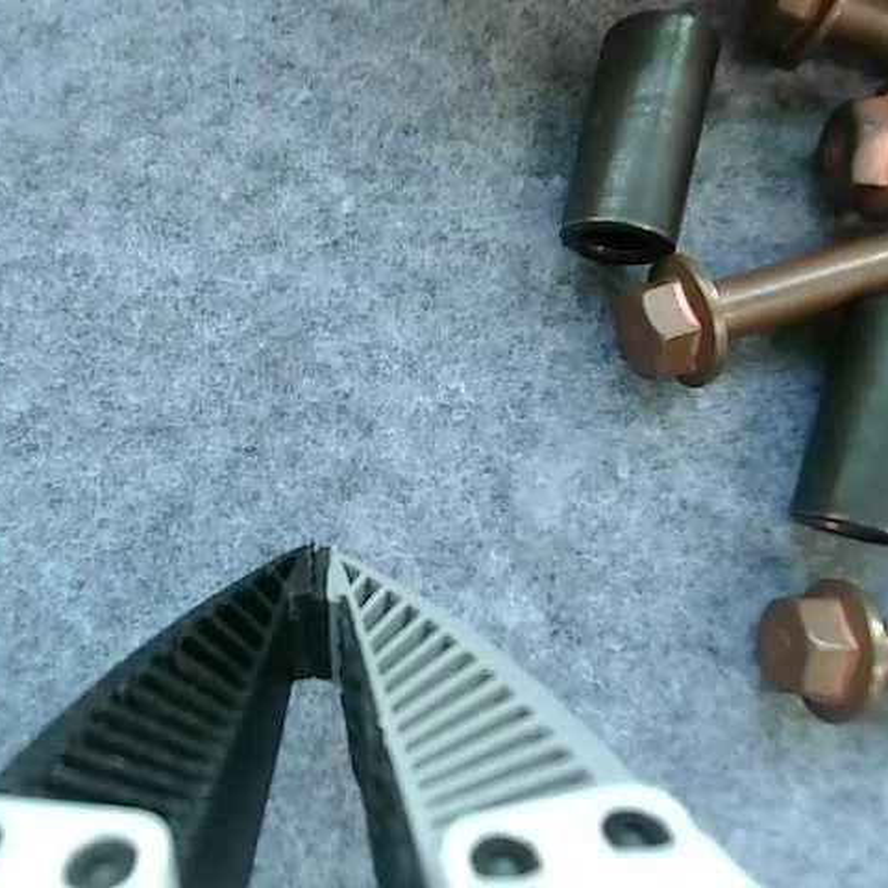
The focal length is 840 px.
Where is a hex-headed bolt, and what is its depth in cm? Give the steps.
Pixel: (807, 648)
Endpoints: (834, 579), (872, 703)
Size in the image = √((872 − 834)² + (703 − 579)²) = 130 px
Actual size ≈ 1.6 cm
Depth = focal length × actual size ÷ size in the image = 840 × 1.6 ÷ 130 = 10.3 cm
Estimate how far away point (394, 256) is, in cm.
12.8
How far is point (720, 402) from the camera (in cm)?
12.5
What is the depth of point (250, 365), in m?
0.127
